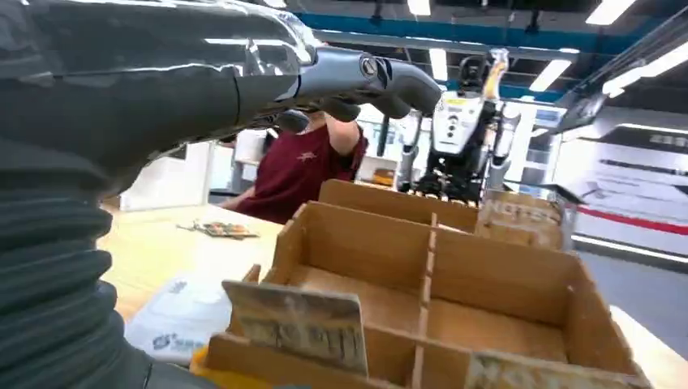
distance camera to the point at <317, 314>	0.13 metres
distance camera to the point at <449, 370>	0.16 metres
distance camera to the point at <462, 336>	0.21 metres
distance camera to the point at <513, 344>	0.21 metres
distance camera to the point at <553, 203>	0.23 metres
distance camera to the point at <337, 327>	0.13 metres
